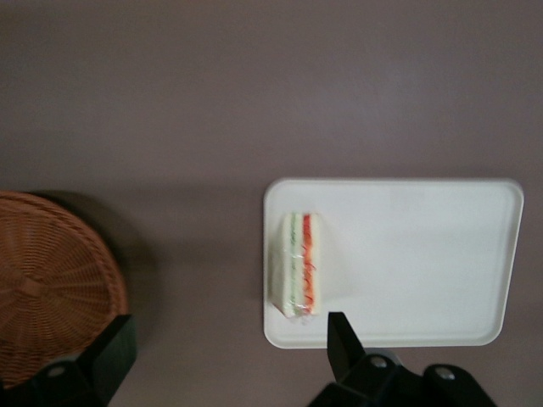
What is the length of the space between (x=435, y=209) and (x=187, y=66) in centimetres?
40.2

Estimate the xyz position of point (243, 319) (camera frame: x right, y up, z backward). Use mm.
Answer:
(-48, -173, -509)

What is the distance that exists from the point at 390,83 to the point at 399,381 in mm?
426

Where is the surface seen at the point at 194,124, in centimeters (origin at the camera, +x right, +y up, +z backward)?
(-10.7, 11.4, -44.7)

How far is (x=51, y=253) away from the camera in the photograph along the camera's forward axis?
460mm

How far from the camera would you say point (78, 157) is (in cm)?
45.0

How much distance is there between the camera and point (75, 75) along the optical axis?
1.406 ft

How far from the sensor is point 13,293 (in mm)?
470

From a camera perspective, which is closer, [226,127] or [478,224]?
[226,127]

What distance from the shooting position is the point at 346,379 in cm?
9.6

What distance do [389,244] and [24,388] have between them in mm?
462

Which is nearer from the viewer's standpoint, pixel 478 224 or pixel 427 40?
pixel 427 40

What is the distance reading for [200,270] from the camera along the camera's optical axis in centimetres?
49.0

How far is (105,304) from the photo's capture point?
0.476 metres

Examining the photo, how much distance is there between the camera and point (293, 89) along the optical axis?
0.441 meters

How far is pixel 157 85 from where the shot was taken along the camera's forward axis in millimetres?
435

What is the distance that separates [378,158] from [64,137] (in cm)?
43.3

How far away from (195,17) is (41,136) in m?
0.261

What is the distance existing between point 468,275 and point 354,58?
366mm

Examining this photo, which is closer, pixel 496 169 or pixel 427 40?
pixel 427 40

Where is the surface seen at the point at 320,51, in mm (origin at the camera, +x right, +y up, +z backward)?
(61, 207, -432)
